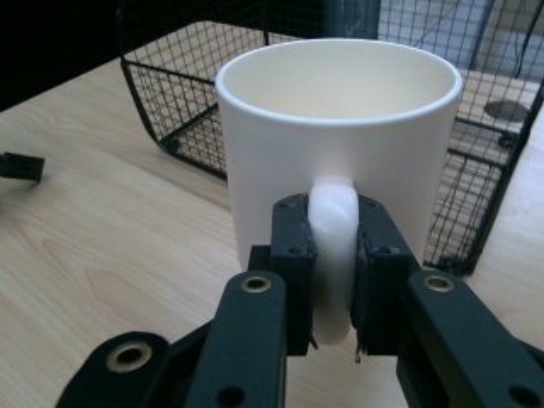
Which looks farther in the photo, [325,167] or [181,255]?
[181,255]

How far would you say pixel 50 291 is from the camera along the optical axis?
282mm

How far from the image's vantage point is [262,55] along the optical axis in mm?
153

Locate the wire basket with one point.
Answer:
(497, 170)

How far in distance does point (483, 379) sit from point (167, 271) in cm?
26.3

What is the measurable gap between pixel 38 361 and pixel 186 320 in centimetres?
9.4

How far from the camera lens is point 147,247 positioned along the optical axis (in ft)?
1.002

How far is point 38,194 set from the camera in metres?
0.366

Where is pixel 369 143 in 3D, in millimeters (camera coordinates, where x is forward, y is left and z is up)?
(88, -24, 15)

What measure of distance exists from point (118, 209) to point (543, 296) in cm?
34.2

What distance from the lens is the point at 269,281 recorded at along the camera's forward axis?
0.228ft

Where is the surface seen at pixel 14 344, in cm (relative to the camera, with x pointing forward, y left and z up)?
(25.4, 17.0, -9.3)

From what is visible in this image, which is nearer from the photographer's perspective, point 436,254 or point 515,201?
point 436,254

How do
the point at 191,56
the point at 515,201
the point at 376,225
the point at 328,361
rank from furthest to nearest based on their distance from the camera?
the point at 191,56 > the point at 515,201 > the point at 328,361 > the point at 376,225

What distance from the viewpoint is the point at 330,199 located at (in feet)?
0.271

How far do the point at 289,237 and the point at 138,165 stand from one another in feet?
1.115

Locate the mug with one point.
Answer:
(335,128)

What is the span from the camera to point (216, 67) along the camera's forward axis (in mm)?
549

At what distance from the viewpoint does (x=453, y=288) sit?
6.6 centimetres
